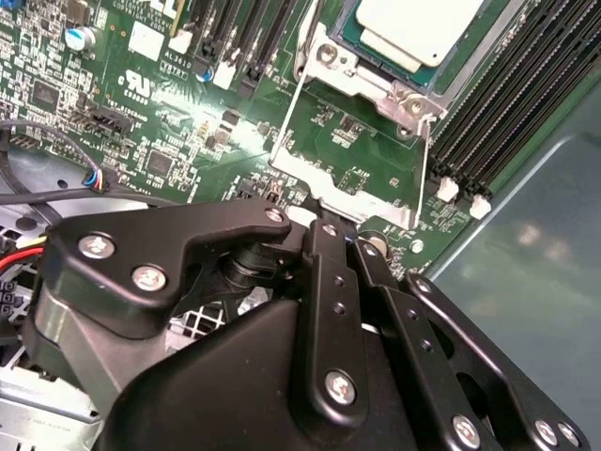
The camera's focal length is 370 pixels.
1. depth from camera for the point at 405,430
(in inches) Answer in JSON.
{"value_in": 2.8}
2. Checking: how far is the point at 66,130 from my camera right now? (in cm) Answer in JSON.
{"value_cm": 18.2}
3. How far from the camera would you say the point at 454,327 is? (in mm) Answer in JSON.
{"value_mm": 110}
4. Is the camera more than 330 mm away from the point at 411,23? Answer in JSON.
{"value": false}
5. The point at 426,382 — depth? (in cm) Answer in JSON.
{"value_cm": 7.5}
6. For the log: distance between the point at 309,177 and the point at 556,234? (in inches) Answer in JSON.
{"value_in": 4.4}
